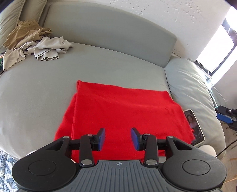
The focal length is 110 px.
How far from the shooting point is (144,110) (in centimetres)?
34.3

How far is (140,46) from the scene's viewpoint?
59.2 cm

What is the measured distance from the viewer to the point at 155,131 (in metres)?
0.306

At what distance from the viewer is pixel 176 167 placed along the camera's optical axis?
5.0 cm

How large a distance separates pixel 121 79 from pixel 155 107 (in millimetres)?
171

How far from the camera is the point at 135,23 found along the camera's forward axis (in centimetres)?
51.5

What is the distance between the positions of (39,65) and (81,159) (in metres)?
0.443

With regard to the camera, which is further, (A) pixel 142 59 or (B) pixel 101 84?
(A) pixel 142 59

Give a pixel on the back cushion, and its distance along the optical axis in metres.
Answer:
(106, 34), 0.539 metres

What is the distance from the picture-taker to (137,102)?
1.233ft

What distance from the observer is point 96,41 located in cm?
55.3

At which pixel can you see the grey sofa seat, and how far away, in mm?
(37,91), 264 mm

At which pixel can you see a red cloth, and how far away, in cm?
(122, 109), 31.9 cm

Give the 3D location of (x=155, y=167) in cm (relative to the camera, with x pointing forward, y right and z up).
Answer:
(5.6, 2.2, -3.8)

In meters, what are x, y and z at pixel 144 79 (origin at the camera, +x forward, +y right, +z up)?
(0.494, 0.114, 0.112)

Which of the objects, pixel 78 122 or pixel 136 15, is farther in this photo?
pixel 136 15

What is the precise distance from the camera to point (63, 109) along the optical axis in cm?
26.5

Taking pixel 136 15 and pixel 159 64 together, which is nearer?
pixel 136 15

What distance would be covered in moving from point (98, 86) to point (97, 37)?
1.251ft

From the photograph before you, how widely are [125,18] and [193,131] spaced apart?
67.8cm
